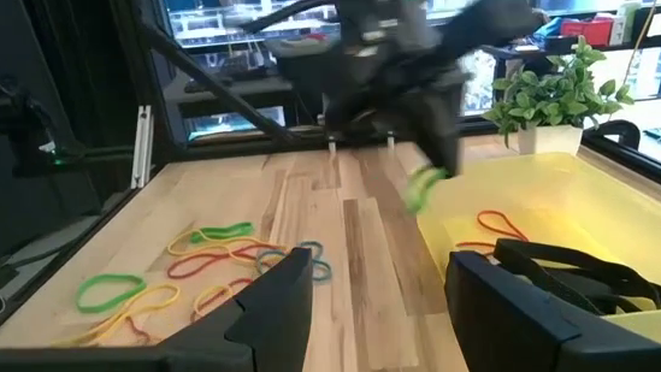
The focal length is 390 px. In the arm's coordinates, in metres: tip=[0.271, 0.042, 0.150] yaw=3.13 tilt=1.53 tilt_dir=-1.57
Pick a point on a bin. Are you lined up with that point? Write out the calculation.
Bin: at (580, 206)
Where the gripper would land, going straight down: below the picture
Gap right in the picture ≈ 0.230 m
Gap up in the picture ≈ 0.290 m
Picture right, in the arm's axes = (cos(yaw), sin(yaw)) = (cos(3.13), sin(3.13)) = (-1.000, 0.012)
Picture up, in the arm's axes = (-sin(yaw), cos(yaw)) = (-0.012, -1.000)
Move = gap right × picture right + gap up × picture up = 0.230 × (-1.000, 0.012) + 0.290 × (-0.012, -1.000) = (-0.233, -0.287) m
New position = tip + move = (0.271, 0.042) + (-0.233, -0.287) = (0.038, -0.245) m
Length of the move = √((-0.233)² + (-0.287)²) = 0.370 m
Lined up (within 0.02 m)? 0.370 ≥ 0.02, so no
